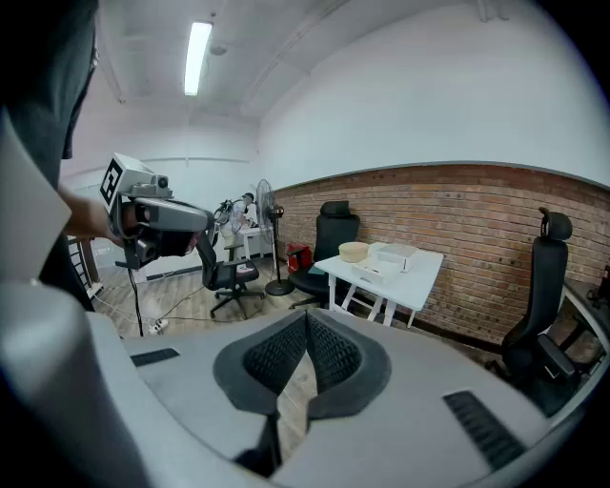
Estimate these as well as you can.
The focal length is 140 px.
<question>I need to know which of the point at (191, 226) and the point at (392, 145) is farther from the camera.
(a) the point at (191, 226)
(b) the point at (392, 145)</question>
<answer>b</answer>
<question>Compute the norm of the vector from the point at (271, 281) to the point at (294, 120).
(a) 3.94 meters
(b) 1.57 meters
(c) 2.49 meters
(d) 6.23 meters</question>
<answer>c</answer>
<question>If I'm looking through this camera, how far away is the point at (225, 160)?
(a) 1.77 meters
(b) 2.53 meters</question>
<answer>b</answer>
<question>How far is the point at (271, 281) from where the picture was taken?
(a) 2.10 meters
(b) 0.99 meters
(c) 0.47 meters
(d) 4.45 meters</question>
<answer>a</answer>
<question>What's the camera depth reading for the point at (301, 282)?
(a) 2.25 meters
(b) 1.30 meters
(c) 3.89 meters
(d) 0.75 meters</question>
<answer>b</answer>
